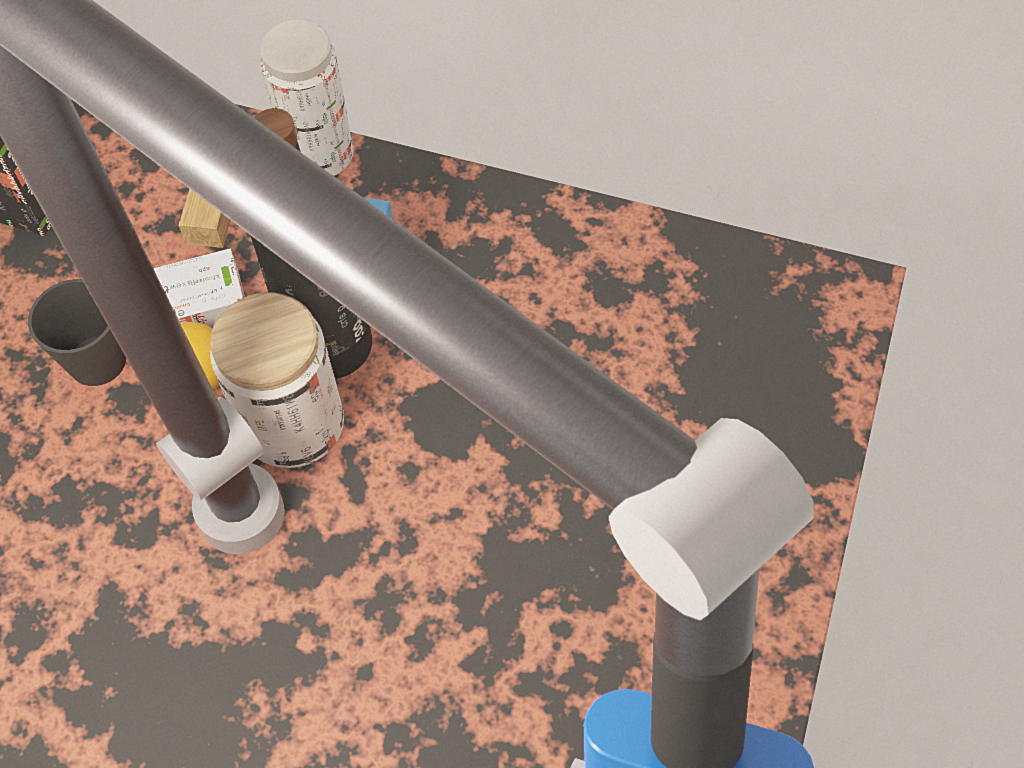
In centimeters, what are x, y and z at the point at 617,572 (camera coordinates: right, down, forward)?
(8.6, 15.3, 112.3)

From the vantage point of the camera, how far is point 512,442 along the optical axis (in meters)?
1.181

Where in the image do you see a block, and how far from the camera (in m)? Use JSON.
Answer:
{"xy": [202, 223], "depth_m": 1.258}

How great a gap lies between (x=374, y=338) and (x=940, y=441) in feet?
3.594

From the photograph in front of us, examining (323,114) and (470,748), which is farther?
(323,114)

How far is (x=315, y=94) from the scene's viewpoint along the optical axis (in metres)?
1.211

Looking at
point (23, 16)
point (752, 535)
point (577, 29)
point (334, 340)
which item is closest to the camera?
point (752, 535)

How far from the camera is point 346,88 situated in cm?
236.4

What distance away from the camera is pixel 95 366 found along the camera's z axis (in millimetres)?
1179

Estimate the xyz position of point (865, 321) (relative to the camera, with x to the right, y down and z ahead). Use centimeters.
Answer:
(31.5, -5.6, 123.3)

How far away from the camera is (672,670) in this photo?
575mm

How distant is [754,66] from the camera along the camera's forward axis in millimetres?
2371

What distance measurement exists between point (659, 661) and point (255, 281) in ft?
2.540

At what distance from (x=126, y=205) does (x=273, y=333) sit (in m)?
0.331

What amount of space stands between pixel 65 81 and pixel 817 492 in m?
0.741

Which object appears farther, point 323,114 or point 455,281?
point 323,114

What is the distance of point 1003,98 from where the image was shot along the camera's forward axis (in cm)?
232.8

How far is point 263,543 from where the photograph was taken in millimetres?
1131
